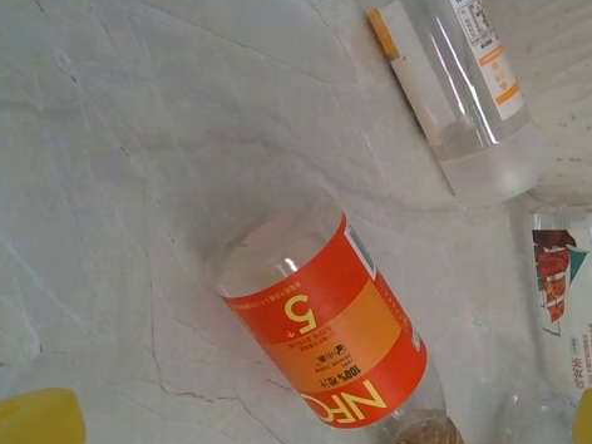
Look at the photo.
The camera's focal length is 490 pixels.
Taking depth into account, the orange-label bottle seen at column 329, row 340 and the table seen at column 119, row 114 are 4.8 in apart.
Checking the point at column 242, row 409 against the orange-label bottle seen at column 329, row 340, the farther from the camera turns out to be the point at column 242, row 409.
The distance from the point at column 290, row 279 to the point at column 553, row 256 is 8.6 in.
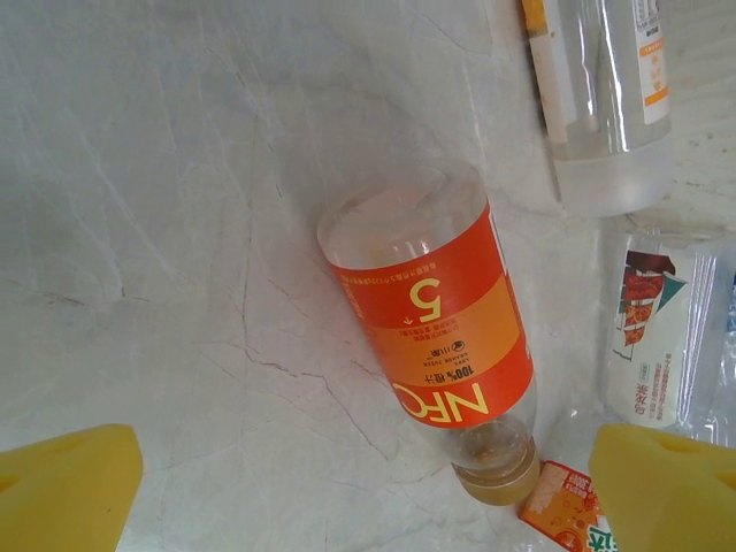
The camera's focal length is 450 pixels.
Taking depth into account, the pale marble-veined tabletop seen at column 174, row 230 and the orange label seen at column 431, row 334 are 3.5 in apart.
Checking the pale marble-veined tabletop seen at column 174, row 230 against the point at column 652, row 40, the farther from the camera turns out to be the point at column 652, row 40.
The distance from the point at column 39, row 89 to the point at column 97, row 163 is 0.9 in.
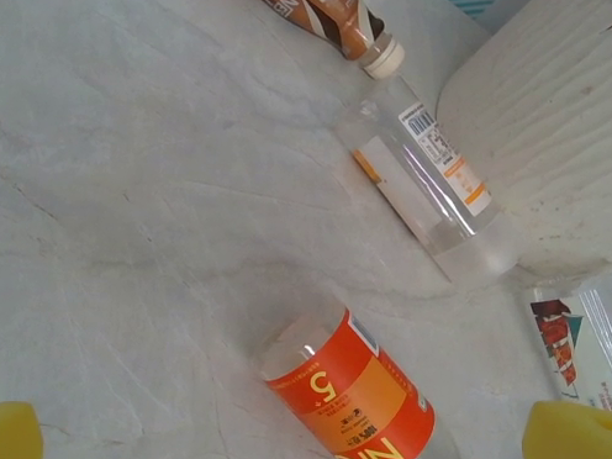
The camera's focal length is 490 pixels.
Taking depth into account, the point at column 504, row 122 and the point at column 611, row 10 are 3.6 in apart.
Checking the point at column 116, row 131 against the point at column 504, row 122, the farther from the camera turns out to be the point at column 504, row 122.
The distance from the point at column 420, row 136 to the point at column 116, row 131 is 7.5 in.
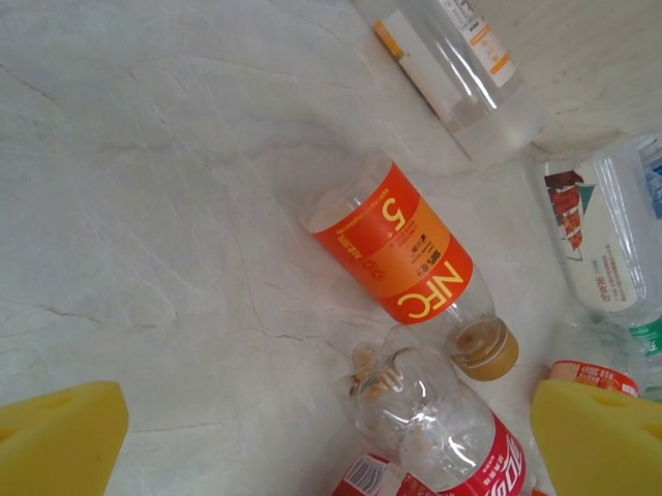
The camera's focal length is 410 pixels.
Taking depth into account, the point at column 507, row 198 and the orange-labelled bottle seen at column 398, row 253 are 7.0 in apart.
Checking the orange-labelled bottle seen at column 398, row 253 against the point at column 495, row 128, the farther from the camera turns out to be the point at column 495, row 128.
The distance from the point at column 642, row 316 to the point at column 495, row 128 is 7.6 in.
